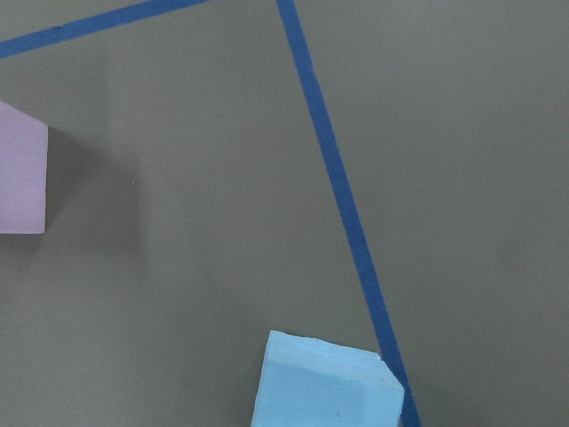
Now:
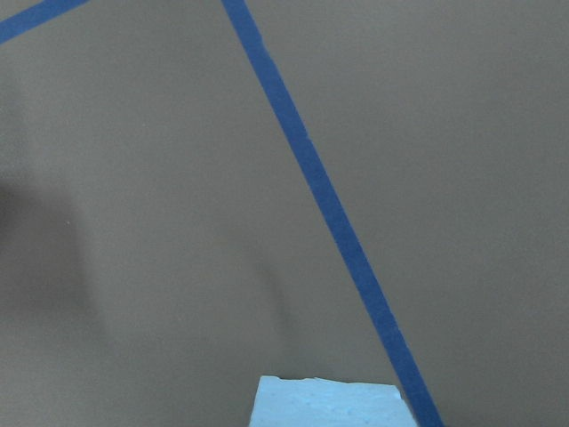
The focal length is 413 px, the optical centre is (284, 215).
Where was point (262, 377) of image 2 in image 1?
[272, 331]
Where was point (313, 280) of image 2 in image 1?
[323, 260]
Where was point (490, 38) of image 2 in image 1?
[490, 92]
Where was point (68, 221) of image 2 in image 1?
[133, 183]
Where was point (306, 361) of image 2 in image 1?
[308, 324]
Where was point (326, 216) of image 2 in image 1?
[342, 211]
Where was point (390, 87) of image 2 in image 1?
[407, 118]
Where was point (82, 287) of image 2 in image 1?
[137, 238]
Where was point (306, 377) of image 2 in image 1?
[306, 336]
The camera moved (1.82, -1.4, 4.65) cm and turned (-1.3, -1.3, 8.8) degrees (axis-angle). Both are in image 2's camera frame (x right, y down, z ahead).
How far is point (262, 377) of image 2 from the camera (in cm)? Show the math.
Same point in image 1: (272, 331)
Lens distortion: small
Corrected for the turn = (272, 331) rotated by (1.3, 1.3, -8.8) degrees = (298, 321)
Shift in y = 321 - 377 = -56 px
Pixels from centre = 321 - 215 = 106 px
Depth = (focal length * move down - pixels from centre * move ahead) / shift = (413 * (-1.4) - 106 * 4.65) / (-56) = (-578.2 - 492.9) / (-56) = -1071.1 / (-56) = 19.1 cm
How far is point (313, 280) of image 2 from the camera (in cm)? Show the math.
Same point in image 1: (323, 260)
Lens distortion: small
Corrected for the turn = (323, 260) rotated by (1.3, 1.3, -8.8) degrees = (338, 243)
Shift in y = 243 - 280 = -37 px
Pixels from centre = 243 - 215 = 28 px
Depth = (focal length * move down - pixels from centre * move ahead) / shift = (413 * (-1.4) - 28 * 4.65) / (-37) = (-578.2 - 130.2) / (-37) = -708.4 / (-37) = 19.1 cm
